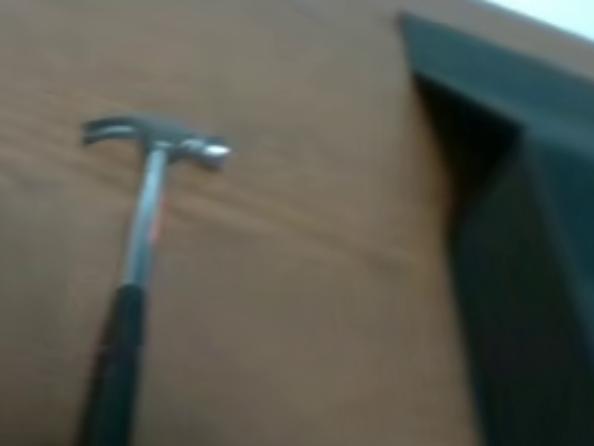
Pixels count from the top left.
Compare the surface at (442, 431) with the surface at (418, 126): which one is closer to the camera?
the surface at (442, 431)
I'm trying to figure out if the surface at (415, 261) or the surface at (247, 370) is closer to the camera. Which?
the surface at (247, 370)
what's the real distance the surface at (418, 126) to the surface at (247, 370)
22.1 cm
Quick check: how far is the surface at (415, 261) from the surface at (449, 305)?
2.9 cm
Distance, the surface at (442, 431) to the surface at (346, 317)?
6.3 cm
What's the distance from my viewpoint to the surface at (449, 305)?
35.5 cm
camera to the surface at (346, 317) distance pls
32.6 cm
